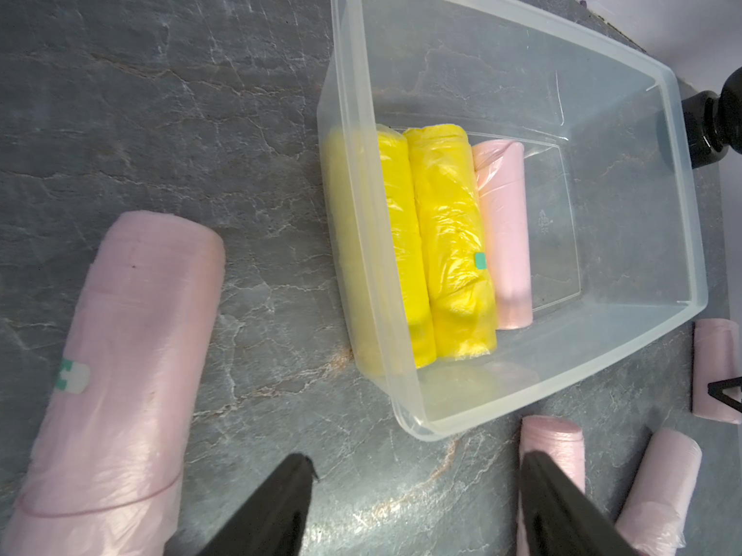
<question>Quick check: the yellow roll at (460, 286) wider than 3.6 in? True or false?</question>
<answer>False.</answer>
